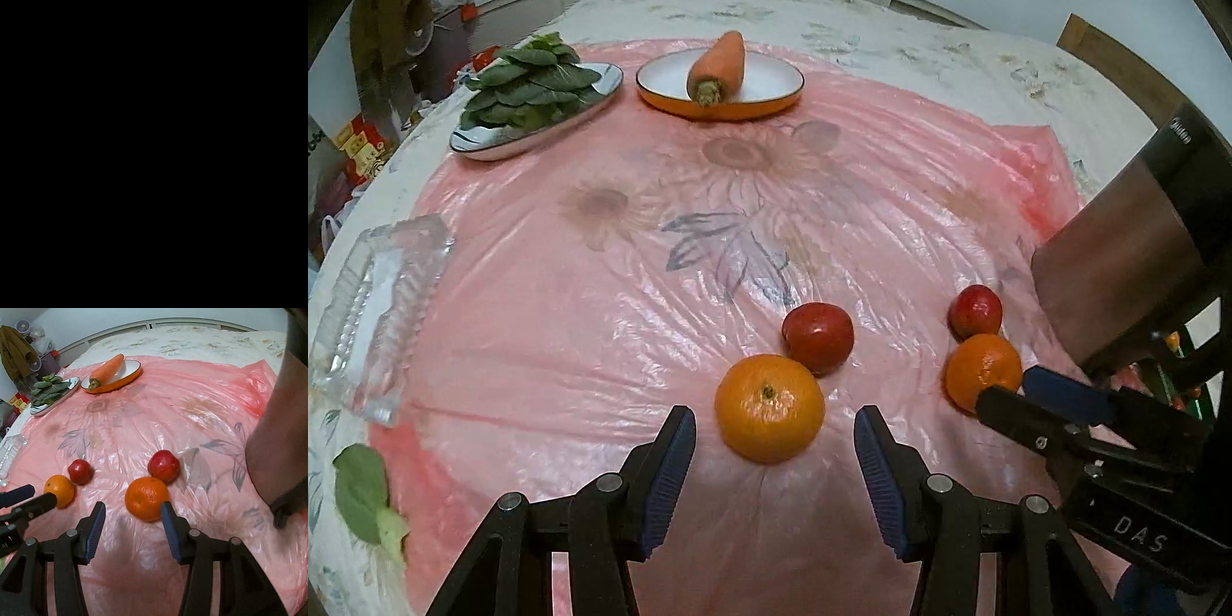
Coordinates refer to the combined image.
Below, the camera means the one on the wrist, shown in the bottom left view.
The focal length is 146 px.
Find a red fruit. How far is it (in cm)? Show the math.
Position in the image: (164, 467)
Opposite edges: (151, 457), (178, 476)
Span in pixels = sqrt((178 - 151)**2 + (476 - 457)**2) = 33 px
Real span ~ 3.5 cm
Distance = focal length * real span / span in pixels = 146 * 3.5 / 33 = 15.5 cm
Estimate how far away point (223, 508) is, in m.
0.127
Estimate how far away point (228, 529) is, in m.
0.114
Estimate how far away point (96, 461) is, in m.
0.197
